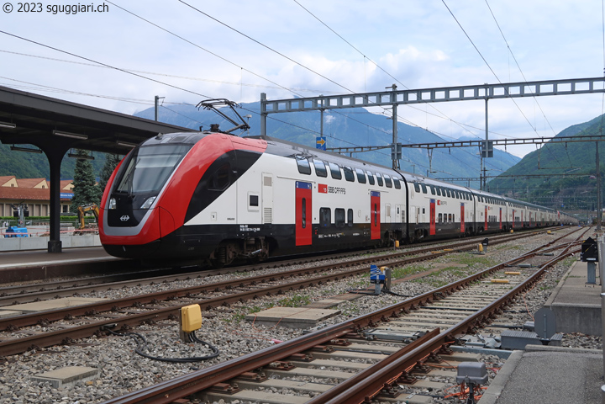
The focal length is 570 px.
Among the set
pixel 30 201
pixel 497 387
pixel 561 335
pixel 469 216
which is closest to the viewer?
pixel 497 387

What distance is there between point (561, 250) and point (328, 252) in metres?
12.0

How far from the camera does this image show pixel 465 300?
1123 centimetres

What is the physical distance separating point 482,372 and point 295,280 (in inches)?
365

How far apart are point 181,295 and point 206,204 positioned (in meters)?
3.72

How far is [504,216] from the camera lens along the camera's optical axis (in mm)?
57000

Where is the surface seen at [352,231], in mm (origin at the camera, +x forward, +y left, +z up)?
(22734, -2002, -1195)

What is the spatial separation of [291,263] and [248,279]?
5653 mm

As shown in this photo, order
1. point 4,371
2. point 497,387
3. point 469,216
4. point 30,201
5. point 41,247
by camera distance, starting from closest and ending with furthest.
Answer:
1. point 497,387
2. point 4,371
3. point 41,247
4. point 469,216
5. point 30,201

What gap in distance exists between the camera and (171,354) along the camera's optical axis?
267 inches

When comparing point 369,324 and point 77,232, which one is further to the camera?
point 77,232

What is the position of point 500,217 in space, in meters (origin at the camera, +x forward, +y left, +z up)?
(54.91, -19.14, -1.50)

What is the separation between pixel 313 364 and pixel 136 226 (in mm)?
8517

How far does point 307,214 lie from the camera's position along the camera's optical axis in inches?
758

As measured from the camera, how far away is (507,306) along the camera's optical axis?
1052 centimetres

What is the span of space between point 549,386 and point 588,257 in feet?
27.9

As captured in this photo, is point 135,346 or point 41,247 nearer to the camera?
point 135,346

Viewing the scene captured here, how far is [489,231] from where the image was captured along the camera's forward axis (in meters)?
55.3

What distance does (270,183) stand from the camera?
17.2 m

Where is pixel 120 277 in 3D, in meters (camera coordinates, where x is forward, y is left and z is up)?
(15.70, 5.03, -2.08)

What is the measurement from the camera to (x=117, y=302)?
390 inches

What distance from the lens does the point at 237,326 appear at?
8.56 m

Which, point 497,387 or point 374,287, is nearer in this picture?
point 497,387
